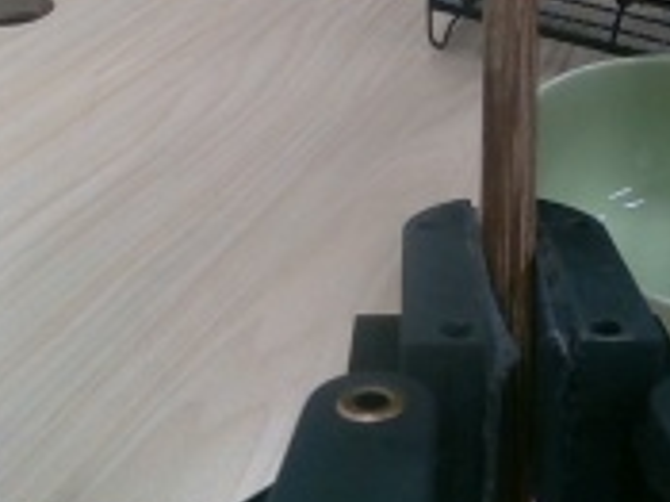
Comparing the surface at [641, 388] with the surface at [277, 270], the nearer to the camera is the surface at [641, 388].
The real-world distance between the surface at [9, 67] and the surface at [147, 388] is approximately 23.3cm.
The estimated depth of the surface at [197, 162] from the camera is 38.2cm.
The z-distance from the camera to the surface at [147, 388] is 28.5cm.
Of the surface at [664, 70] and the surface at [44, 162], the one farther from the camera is the surface at [44, 162].
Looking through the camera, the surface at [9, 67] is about 44.0cm away.
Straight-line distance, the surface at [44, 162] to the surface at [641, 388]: 34.4cm.
